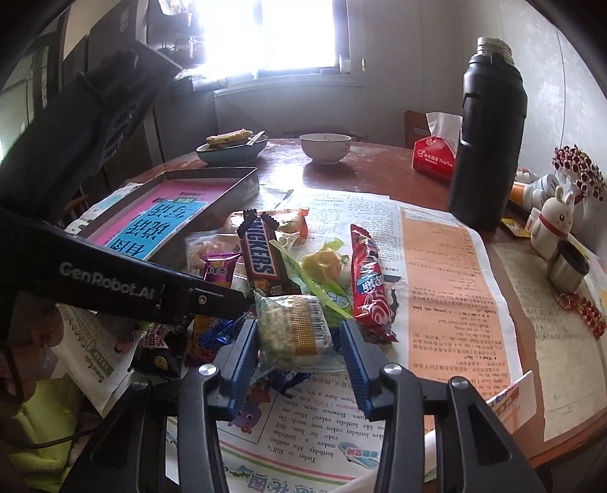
Less than 30 centimetres between the lens and pixel [370, 291]? Reply YES or NO. YES
How far away from the viewer does pixel [401, 354] sit (centimetres)? Digits only. 14.2
how far between pixel [239, 76] and pixel [205, 155]
Give it in centimetres. Digits only. 112.2
How far would I have to move to get from pixel [370, 291] to pixel [401, 354] in a straight line (centimetres)? Digits only. 5.0
ok so pixel [380, 222] and pixel [323, 351], which one is further away from the camera in this shot pixel [380, 222]
Figure out whether pixel [239, 76] or pixel [205, 155] is nearer the camera. pixel [205, 155]
Work out how far pixel [213, 340] is from the camera's viewpoint. Give it in centimetres. Digits only. 13.4
